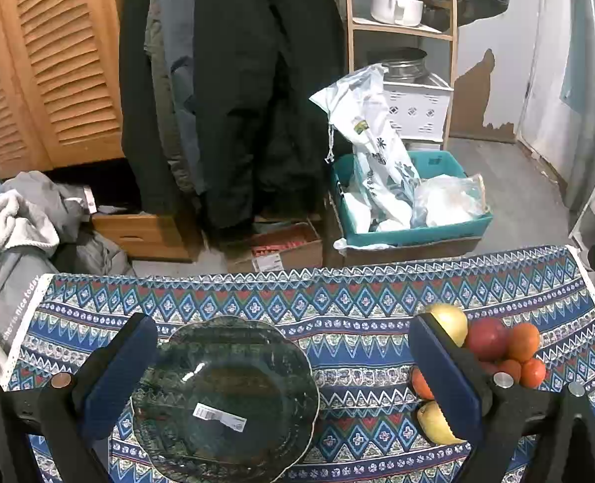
Do you see a black coat anywhere? Return a boolean.
Answer: True
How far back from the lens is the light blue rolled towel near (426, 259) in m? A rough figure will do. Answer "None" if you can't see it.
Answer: None
Give a pixel on a patterned tablecloth, and its distance along the optical axis in m. Answer "None" if you can't see it.
Answer: (358, 304), 0.45m
